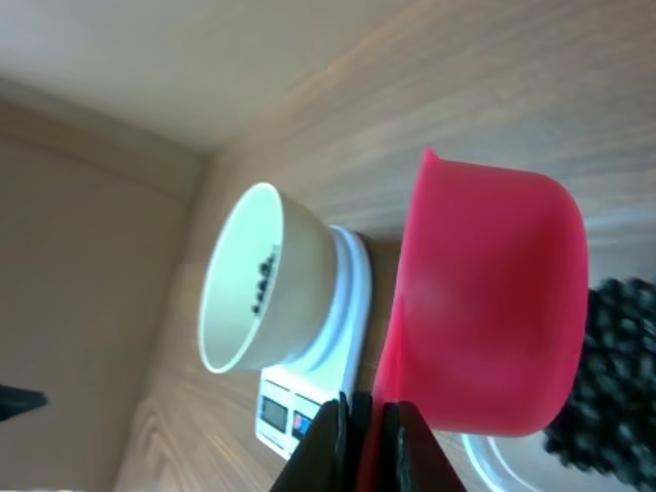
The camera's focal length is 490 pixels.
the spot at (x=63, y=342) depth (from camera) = 106.7 centimetres
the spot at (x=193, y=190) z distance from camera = 119.2 centimetres
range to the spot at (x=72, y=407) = 106.9 centimetres
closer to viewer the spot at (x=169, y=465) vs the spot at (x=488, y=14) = the spot at (x=488, y=14)
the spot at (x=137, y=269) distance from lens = 113.4 centimetres
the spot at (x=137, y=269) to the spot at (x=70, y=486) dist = 46.6 centimetres
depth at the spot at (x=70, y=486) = 106.4 centimetres
